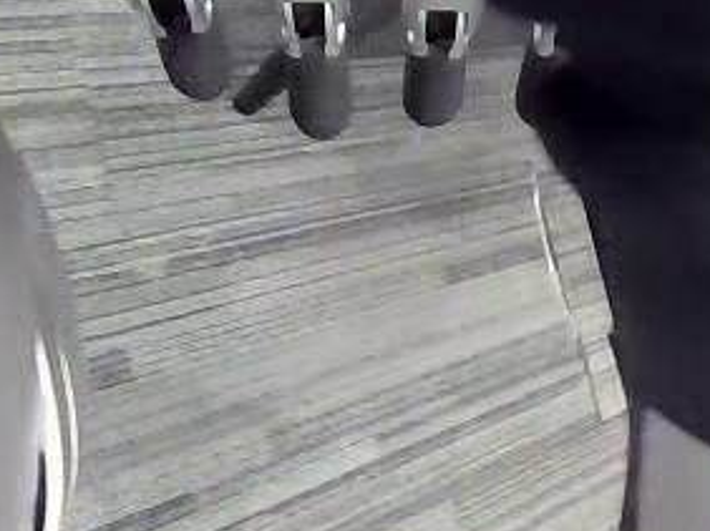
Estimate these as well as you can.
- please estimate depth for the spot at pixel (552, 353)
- about 80.3 cm
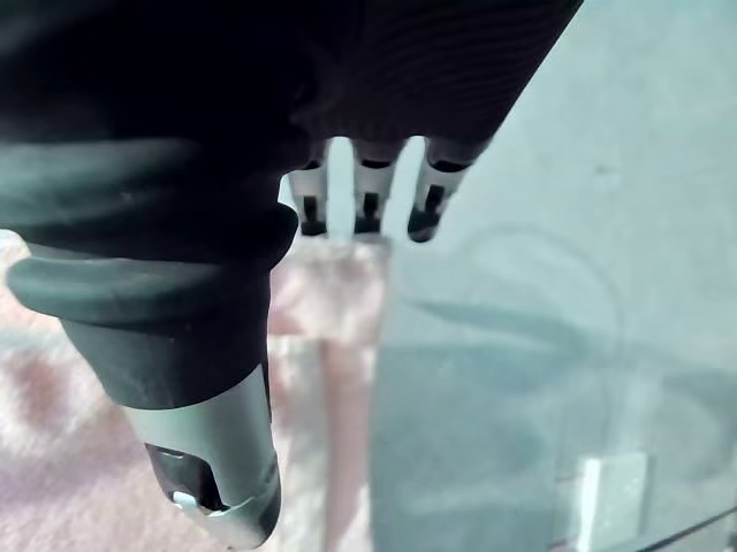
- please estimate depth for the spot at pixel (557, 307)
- about 27.9 cm
